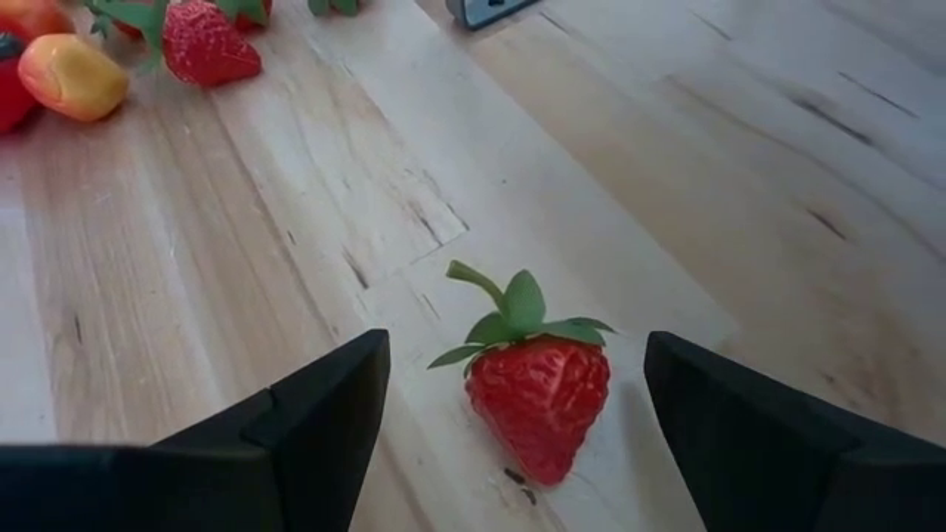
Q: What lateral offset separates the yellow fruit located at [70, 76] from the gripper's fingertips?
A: 16.2cm to the left, more or less.
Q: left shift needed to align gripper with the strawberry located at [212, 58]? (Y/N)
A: Y.
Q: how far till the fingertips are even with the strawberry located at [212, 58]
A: About 11.0cm, forward only.
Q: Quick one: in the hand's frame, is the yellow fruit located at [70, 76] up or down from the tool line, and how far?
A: Move the gripper 6.0cm up.
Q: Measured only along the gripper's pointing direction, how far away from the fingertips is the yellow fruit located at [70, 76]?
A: Approximately 9.7cm.
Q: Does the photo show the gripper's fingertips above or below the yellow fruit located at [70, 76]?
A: The gripper's fingertips appear below the yellow fruit located at [70, 76] in the photo.
